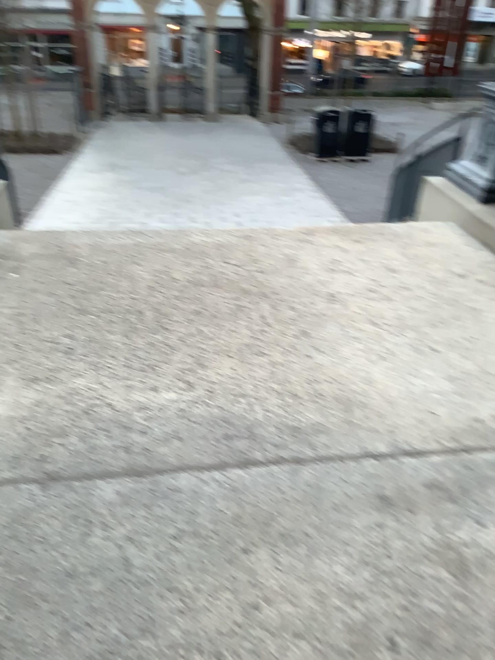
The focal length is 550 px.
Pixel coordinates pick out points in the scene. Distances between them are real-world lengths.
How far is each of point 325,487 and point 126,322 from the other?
140 centimetres

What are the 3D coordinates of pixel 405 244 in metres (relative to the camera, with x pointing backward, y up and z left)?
(-3.80, 0.54, -1.10)

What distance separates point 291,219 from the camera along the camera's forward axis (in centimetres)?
412

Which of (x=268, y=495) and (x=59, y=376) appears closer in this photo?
(x=268, y=495)

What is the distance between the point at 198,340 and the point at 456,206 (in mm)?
2736

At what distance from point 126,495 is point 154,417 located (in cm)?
39

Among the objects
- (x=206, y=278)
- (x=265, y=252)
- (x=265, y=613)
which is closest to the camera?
(x=265, y=613)

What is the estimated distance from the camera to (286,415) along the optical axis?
219cm

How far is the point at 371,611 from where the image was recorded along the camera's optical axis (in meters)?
1.49

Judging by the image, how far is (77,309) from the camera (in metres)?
2.91

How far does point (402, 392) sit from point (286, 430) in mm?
572

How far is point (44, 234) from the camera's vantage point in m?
3.79

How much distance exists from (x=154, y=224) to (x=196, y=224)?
301 mm

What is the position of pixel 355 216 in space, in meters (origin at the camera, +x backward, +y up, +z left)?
(-4.40, 0.86, -0.88)

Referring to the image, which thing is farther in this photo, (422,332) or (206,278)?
(206,278)

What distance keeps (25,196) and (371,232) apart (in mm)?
2791

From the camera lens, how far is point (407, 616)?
1.48 m

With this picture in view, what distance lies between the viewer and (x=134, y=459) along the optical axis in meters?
1.96

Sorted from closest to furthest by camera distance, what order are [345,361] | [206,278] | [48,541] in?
1. [48,541]
2. [345,361]
3. [206,278]

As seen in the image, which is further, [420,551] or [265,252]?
[265,252]

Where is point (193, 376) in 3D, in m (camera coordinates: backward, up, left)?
(-2.40, -0.24, 0.23)

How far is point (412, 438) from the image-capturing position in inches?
82.1

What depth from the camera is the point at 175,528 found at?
5.62 feet
